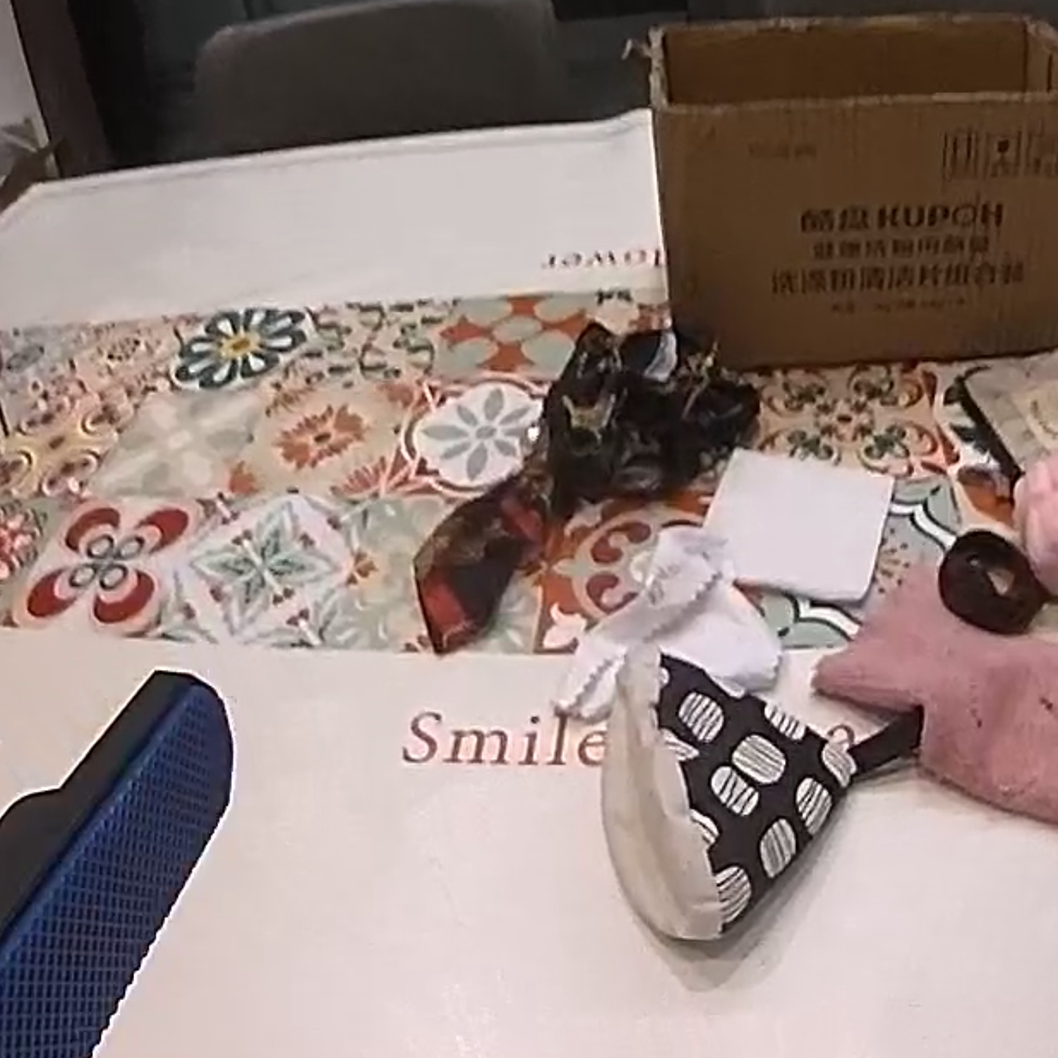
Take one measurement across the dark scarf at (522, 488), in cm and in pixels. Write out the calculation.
Actual size ≈ 16.4 cm
Endpoints: (415, 564), (712, 355)
Size in pixels = √((712 − 415)² + (564 − 355)²) = 363 px
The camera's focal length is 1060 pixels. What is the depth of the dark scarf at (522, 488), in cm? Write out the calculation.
Distance = focal length × actual size / size in pixels = 1060 × 16.4 / 363 = 47.9 cm
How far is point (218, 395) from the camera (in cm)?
59.4
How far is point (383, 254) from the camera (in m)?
0.73
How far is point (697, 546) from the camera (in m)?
0.43
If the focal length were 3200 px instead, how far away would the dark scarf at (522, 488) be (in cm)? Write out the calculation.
Distance = focal length × actual size / size in pixels = 3200 × 16.4 / 363 = 144.6 cm
